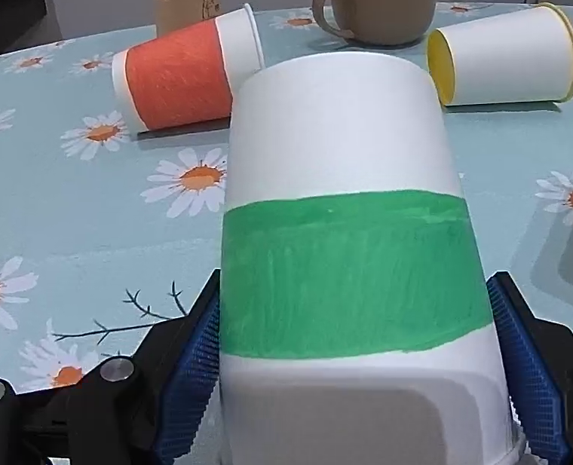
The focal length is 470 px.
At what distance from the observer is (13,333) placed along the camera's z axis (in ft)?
0.563

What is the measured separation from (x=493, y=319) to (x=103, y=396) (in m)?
0.079

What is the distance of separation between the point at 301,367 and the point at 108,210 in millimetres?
181

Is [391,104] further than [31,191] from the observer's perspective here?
No

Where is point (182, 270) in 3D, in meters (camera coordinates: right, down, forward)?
(-0.045, 0.017, 0.197)

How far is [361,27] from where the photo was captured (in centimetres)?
36.7

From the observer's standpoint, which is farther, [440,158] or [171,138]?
[171,138]

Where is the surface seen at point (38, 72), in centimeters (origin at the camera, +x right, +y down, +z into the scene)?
(-25.6, -14.7, 40.1)

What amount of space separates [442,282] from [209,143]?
0.214 m

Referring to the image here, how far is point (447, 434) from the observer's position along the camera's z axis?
2.92 inches

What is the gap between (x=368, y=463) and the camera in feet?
0.240

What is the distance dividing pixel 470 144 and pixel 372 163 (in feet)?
0.645

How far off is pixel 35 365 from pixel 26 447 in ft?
0.336

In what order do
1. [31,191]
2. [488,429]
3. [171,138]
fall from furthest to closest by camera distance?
[171,138] → [31,191] → [488,429]

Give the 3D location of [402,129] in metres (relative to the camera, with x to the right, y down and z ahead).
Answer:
(0.023, -0.021, 0.090)

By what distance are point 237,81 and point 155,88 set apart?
48mm

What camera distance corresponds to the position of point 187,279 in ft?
0.633

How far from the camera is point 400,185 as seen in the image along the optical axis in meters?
0.085

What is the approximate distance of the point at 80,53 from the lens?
43.1cm

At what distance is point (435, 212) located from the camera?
0.283 feet

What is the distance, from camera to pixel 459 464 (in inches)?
2.86

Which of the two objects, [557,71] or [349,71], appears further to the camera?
[557,71]

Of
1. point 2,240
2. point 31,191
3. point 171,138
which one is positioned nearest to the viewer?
point 2,240
